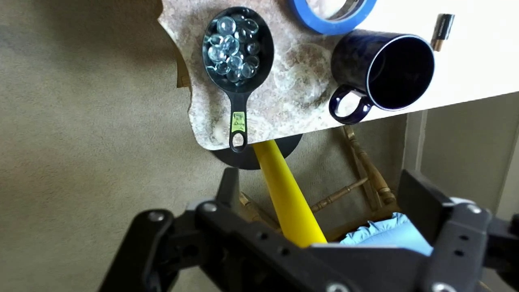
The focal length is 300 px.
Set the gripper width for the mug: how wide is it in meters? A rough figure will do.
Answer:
0.08 m
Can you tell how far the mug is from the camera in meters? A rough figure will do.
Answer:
0.34 m
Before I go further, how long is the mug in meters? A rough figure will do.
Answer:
0.12 m
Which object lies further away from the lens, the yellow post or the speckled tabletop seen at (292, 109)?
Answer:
The yellow post
